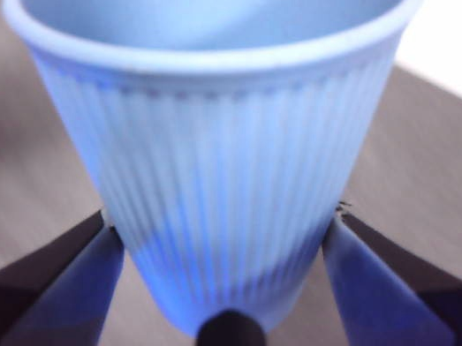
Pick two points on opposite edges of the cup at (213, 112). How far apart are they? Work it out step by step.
Physical span ≈ 6.6 cm
Edges: (15, 31), (350, 169)
Span in pixels = sqrt((350 - 15)^2 + (169 - 31)^2) = 362 px
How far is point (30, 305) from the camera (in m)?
0.073
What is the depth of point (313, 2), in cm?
10.2
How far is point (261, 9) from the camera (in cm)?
11.0
